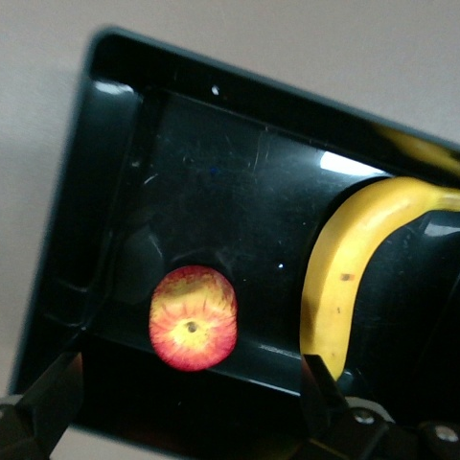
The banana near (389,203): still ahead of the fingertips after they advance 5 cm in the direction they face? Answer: Yep.
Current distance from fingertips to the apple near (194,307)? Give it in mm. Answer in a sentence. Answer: From the fingertips, the distance to the apple near (194,307) comes to 96 mm.
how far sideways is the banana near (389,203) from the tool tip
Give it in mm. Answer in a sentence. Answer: Laterally, the banana near (389,203) lies away from the gripper tips by 137 mm to the right.
